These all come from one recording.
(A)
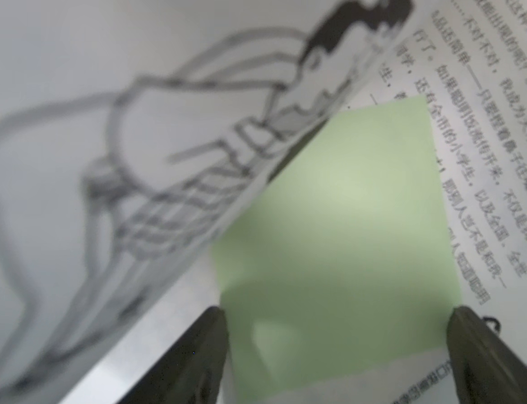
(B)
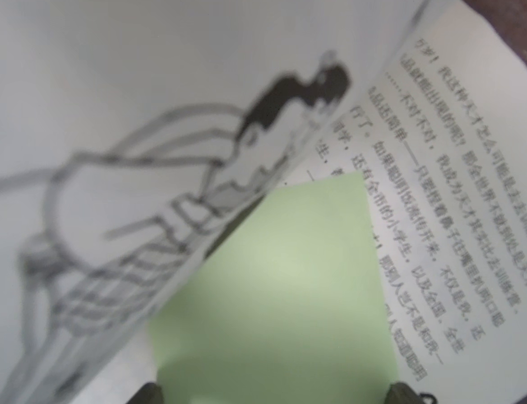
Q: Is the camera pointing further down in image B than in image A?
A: no
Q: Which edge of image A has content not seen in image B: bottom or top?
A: bottom
